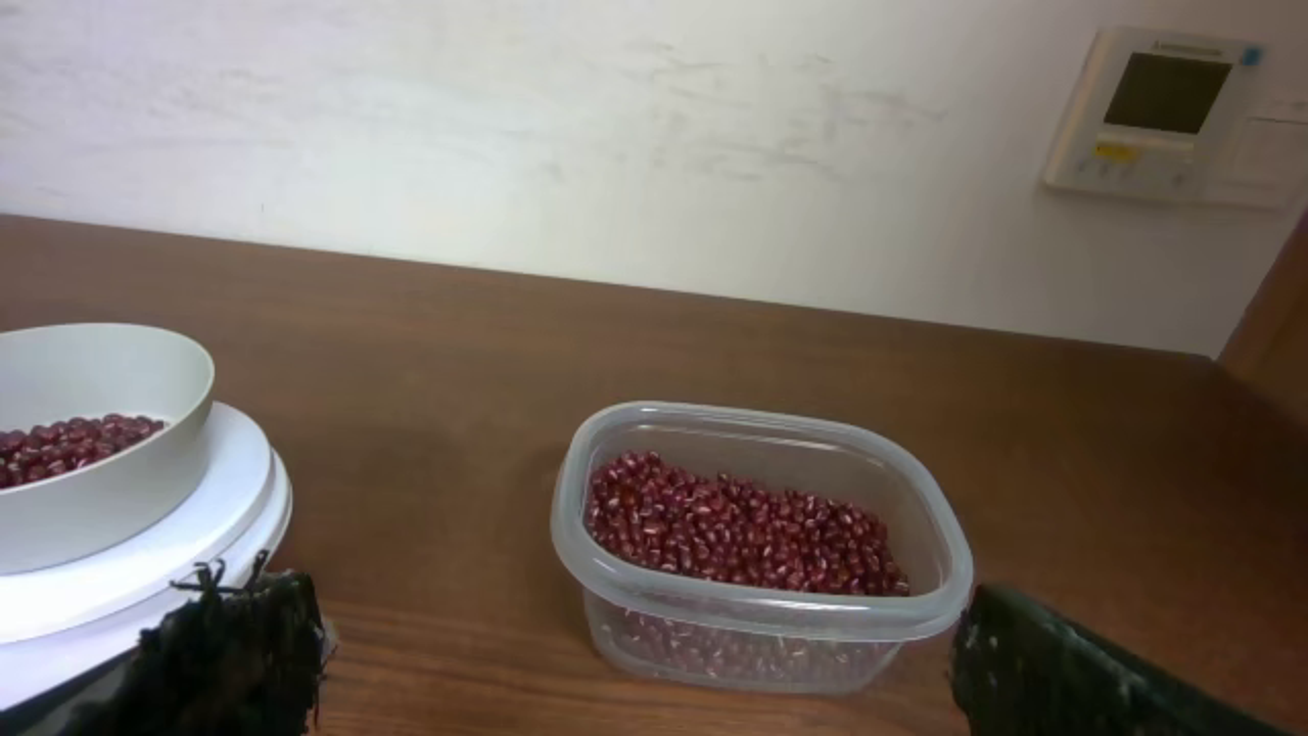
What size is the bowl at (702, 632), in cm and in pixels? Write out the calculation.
Real size: about 15.6 cm
Edges: (552, 532), (971, 570)
Apparent size = sqrt((971 - 552)^2 + (570 - 532)^2) = 421 px
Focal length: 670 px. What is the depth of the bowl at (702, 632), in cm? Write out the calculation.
Depth = focal length * real size / apparent size = 670 * 15.6 / 421 = 24.8 cm
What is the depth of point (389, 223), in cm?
60.3
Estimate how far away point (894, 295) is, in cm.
62.5
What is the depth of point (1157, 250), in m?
0.595
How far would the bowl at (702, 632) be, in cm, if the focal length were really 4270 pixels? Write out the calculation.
Depth = focal length * real size / apparent size = 4270 * 15.6 / 421 = 158.2 cm
